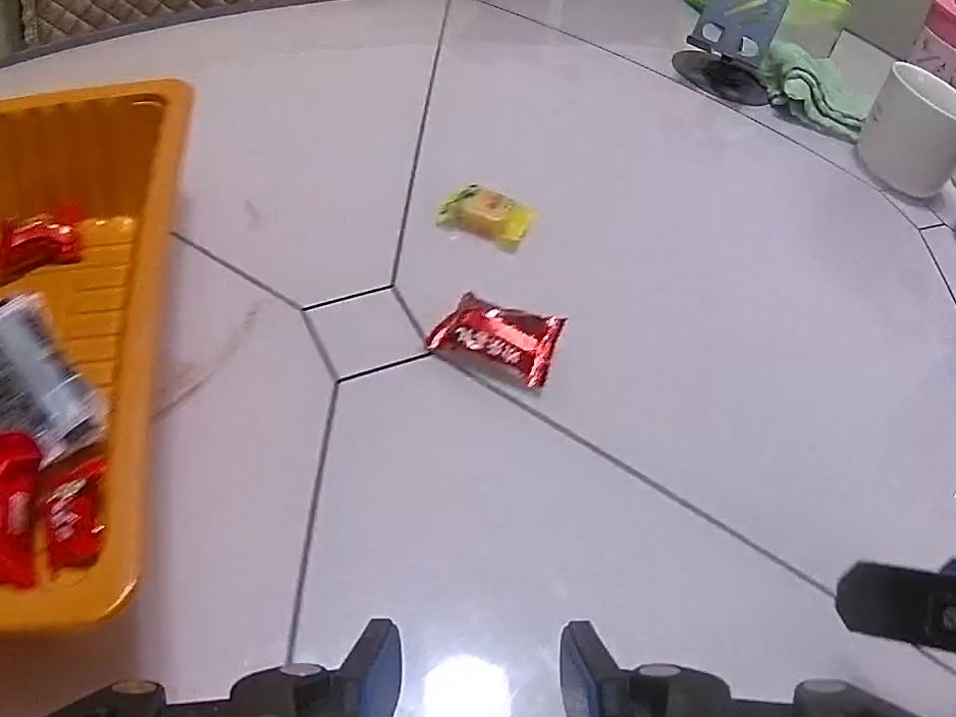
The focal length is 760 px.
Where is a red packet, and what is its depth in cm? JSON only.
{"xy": [496, 338], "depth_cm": 32.6}
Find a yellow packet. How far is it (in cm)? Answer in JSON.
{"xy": [489, 213], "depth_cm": 37.5}
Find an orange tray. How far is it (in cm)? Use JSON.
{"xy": [168, 113], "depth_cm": 30.0}
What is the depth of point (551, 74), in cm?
50.5
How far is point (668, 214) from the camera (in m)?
0.425
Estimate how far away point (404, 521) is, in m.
0.284
